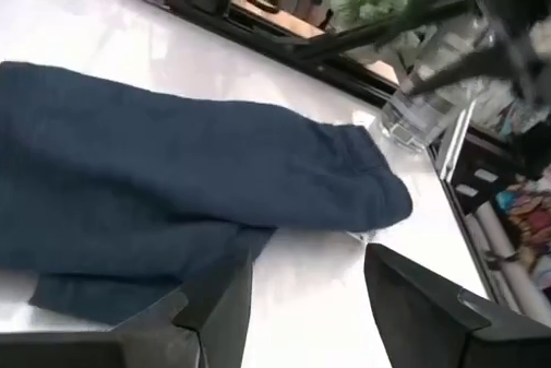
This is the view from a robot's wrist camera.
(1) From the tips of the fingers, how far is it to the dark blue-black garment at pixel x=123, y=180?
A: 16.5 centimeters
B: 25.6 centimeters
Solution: A
